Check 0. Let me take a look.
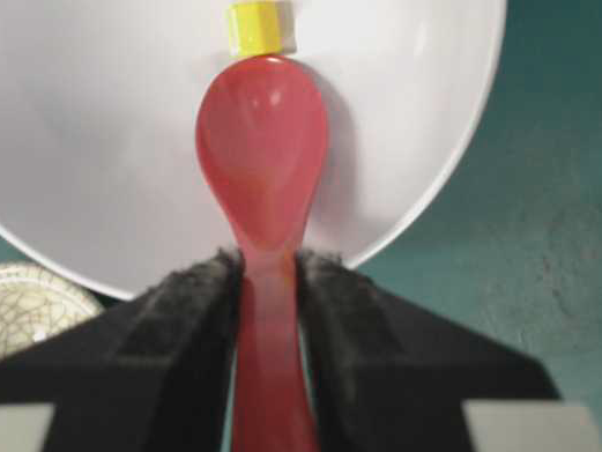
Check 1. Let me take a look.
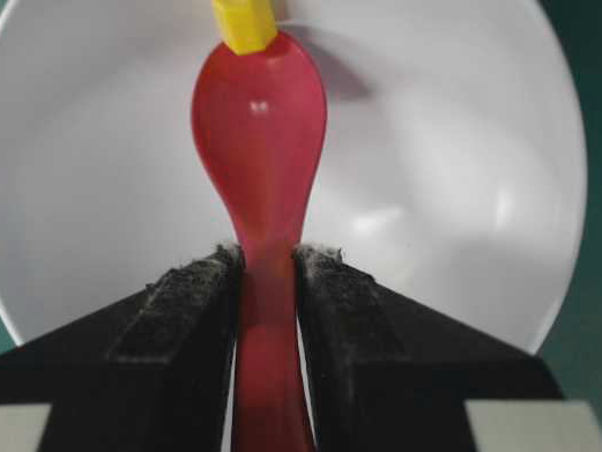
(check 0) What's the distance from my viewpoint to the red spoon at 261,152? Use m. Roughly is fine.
0.19 metres
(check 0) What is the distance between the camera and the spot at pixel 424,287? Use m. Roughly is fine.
0.25 metres
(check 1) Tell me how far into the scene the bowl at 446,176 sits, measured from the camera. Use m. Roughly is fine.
0.21 metres
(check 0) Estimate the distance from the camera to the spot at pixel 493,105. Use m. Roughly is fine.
0.23 metres
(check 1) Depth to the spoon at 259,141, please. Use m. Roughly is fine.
0.18 metres
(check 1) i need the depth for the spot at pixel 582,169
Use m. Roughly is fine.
0.16 metres
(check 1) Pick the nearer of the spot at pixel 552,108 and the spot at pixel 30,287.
the spot at pixel 552,108
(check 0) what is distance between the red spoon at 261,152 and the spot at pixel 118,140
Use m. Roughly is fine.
0.05 metres
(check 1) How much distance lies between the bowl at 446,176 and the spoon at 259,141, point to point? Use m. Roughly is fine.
0.06 metres
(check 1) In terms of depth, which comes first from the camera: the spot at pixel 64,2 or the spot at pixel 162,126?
the spot at pixel 64,2
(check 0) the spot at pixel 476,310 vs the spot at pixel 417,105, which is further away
the spot at pixel 476,310
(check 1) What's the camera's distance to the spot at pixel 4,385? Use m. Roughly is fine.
0.08 metres
